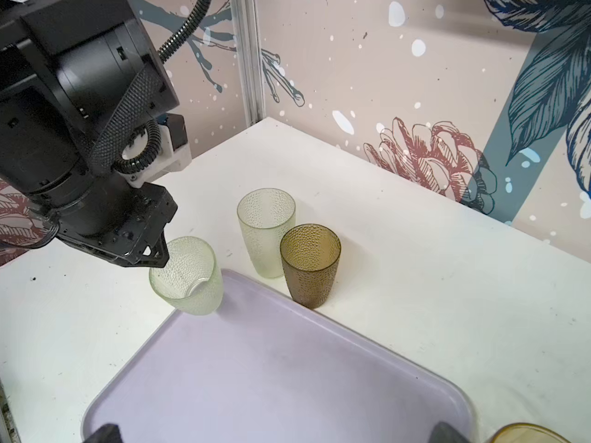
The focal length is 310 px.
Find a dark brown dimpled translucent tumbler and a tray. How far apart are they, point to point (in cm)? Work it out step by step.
Dark brown dimpled translucent tumbler: pixel (309, 245), depth ~ 43.6 cm
Tray: pixel (275, 419), depth ~ 35.7 cm
Gap in the image plane ~ 19.7 cm
Depth gap = 43.6 - 35.7 = 7.9 cm
Straight-line distance = sqrt(gap in the image plane**2 + depth gap**2) = sqrt(19.7**2 + 7.9**2) = 21.2 cm
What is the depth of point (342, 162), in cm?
66.7
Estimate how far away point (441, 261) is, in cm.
48.4
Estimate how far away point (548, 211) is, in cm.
48.6
